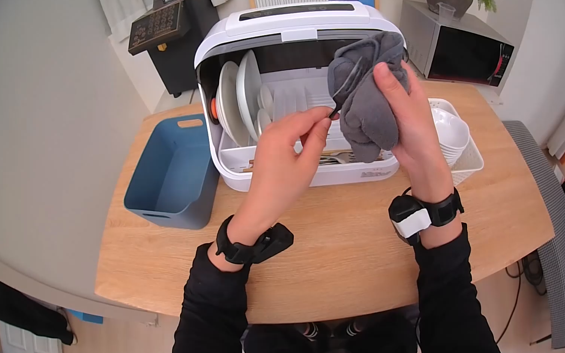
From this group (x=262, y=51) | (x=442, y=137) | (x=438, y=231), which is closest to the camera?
(x=438, y=231)

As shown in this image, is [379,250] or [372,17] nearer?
[372,17]

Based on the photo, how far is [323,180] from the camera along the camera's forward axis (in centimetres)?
42.0

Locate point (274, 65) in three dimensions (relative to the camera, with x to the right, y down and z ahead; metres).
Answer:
(-0.023, -0.296, 0.565)

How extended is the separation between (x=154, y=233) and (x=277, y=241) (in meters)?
0.330

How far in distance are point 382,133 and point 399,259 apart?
0.259 metres

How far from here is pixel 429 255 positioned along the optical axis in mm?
268

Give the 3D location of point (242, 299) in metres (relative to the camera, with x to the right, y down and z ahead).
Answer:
(-0.062, 0.181, 0.303)

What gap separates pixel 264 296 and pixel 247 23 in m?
0.440

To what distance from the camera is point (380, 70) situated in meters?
0.177

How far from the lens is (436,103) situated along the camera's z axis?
0.420 metres

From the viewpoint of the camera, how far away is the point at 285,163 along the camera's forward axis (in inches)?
8.51

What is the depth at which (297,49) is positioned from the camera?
55.7 centimetres

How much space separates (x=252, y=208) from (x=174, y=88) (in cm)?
89.5

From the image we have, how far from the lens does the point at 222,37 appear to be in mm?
307

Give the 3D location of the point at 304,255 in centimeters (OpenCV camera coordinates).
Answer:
(3.8, 13.7, 38.1)

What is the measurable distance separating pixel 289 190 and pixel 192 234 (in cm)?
29.8

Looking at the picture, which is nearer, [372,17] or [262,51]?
[372,17]

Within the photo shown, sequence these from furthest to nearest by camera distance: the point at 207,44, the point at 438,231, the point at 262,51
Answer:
the point at 262,51
the point at 207,44
the point at 438,231

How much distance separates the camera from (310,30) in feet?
0.884

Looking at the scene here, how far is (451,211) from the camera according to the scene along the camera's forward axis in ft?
0.710

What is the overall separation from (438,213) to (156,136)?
56.6 centimetres

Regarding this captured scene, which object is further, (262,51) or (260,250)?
(262,51)
